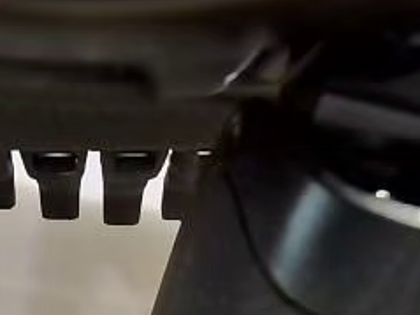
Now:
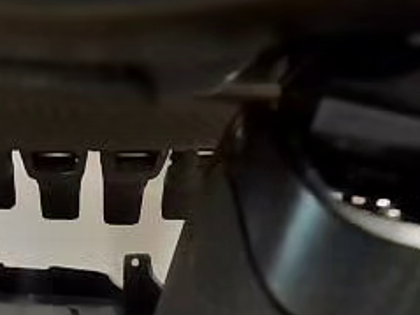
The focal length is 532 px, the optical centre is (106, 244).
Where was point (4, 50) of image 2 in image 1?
on the gripper
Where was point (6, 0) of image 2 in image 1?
on the gripper
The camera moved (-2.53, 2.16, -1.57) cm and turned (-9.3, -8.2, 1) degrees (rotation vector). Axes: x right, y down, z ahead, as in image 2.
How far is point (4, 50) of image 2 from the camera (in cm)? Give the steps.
In image 1: it moves with the camera, so can't triangulate
Depth ~ 5.6 cm
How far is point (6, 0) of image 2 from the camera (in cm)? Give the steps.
In image 1: it moves with the camera, so can't triangulate
Depth ~ 4.9 cm
